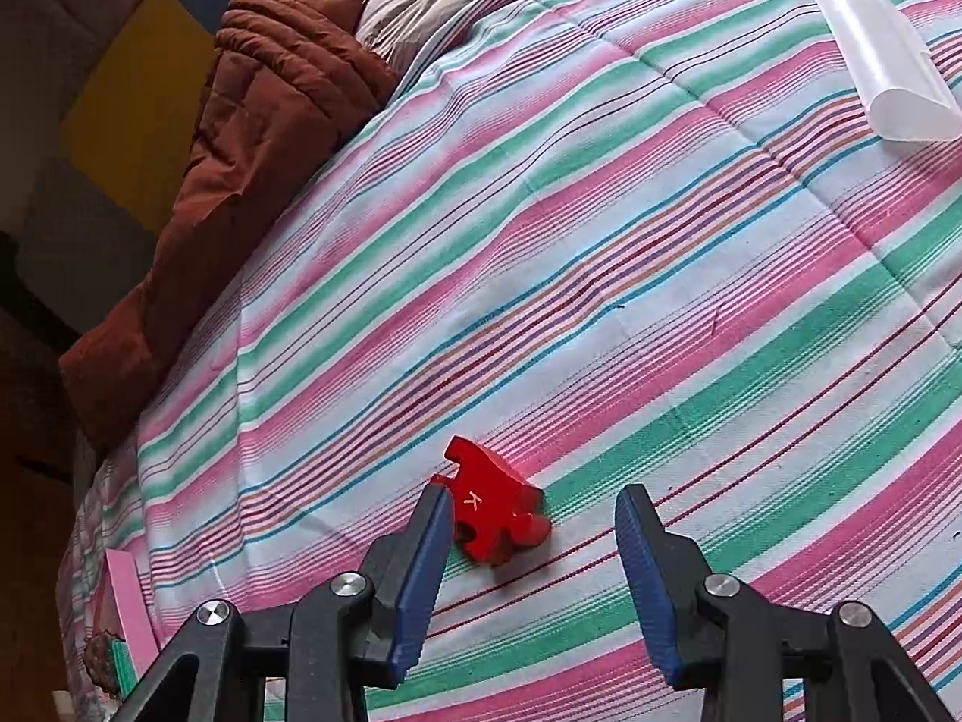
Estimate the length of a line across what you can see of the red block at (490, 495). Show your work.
True span ≈ 4.4 cm
Edges: (469, 440), (513, 555)
Span in pixels = √((513 − 469)² + (555 − 440)²) = 123 px
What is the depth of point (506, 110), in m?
0.251
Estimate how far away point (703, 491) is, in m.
0.138
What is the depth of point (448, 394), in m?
0.197
